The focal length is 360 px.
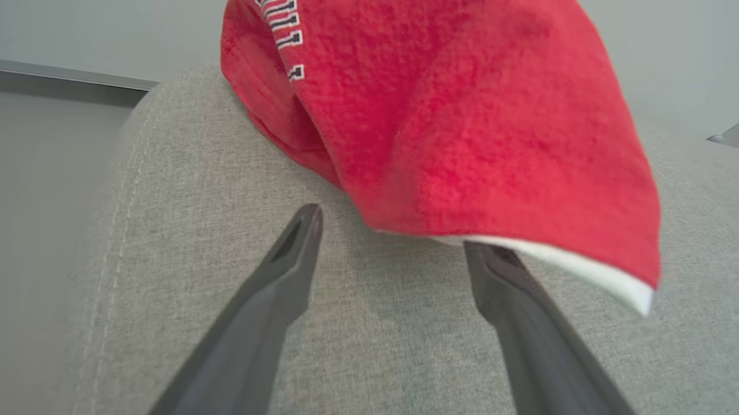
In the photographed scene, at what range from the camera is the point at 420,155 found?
0.102 metres

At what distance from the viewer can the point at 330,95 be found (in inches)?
4.95

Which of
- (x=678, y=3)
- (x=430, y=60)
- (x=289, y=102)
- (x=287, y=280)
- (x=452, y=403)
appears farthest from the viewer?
(x=678, y=3)

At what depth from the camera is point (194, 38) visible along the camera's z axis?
0.466 meters

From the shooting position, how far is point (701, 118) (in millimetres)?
757

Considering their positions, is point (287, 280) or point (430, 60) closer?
point (287, 280)

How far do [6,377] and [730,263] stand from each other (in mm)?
645

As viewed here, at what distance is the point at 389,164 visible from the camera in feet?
0.389

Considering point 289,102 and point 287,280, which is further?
point 289,102

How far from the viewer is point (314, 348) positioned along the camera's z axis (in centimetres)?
13.2

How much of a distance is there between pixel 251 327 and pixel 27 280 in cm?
49.6

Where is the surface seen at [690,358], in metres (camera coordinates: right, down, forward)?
(0.164, 0.078, 0.176)

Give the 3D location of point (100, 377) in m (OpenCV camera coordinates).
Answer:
(-0.094, 0.060, 0.127)

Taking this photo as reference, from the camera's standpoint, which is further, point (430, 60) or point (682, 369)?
point (682, 369)

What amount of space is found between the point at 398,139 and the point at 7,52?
612 mm

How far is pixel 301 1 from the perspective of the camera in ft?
0.420

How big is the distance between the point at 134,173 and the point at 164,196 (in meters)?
0.028

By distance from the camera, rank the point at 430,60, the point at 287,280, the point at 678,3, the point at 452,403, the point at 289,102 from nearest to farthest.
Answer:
1. the point at 287,280
2. the point at 430,60
3. the point at 452,403
4. the point at 289,102
5. the point at 678,3

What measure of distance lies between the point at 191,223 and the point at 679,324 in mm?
253

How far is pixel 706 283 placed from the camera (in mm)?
216

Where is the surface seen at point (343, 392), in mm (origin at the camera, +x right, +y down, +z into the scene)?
(-9, 64, 126)

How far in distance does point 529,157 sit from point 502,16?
0.042m

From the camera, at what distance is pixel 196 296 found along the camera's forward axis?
5.44 inches
